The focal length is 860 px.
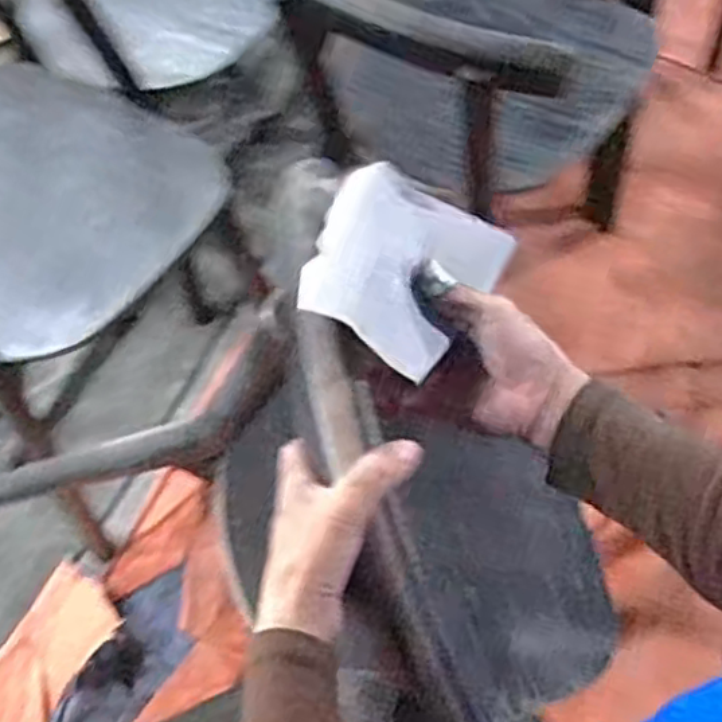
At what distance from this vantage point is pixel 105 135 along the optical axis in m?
1.143

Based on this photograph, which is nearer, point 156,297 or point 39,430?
point 39,430

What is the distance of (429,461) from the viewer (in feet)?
2.826

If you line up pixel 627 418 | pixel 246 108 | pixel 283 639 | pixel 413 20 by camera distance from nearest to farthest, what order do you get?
pixel 283 639, pixel 627 418, pixel 413 20, pixel 246 108

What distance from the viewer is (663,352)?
1.559 meters

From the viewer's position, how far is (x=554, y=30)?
1.258 meters

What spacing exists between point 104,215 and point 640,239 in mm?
1011

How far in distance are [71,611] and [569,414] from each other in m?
1.052

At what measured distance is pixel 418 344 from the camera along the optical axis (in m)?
0.489

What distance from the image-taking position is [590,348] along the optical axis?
1559 millimetres

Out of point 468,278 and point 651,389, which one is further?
point 651,389

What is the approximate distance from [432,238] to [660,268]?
1225 millimetres

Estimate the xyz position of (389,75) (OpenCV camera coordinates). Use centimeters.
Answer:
(3.5, -35.3, 107.3)

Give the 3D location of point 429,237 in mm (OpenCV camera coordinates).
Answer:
(42, -75, 528)

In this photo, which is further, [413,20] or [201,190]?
[201,190]

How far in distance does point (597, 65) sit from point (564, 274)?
0.494m

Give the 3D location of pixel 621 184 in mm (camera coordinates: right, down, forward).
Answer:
(498, -336, 1665)

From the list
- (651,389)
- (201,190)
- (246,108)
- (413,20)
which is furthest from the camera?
(246,108)

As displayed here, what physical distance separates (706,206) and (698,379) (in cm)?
38.7

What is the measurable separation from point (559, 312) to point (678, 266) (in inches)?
10.01

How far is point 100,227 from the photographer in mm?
1112

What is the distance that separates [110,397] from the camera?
5.210 feet

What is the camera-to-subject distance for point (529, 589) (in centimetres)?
88.3
